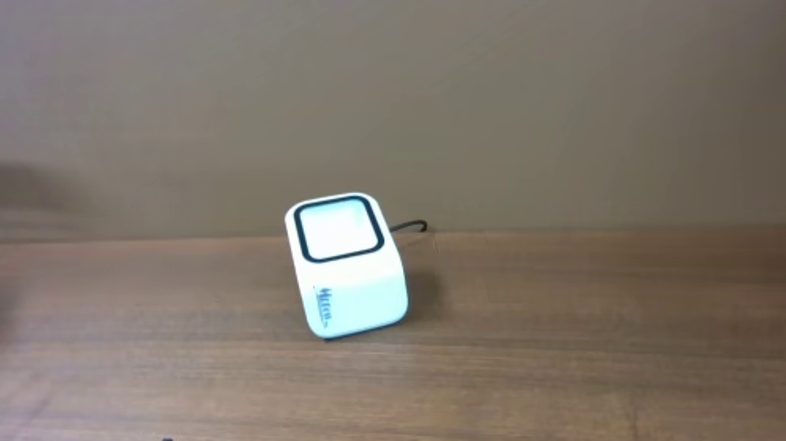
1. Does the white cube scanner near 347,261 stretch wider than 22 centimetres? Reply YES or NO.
NO
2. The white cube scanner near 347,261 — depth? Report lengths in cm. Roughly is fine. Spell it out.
forty-three centimetres
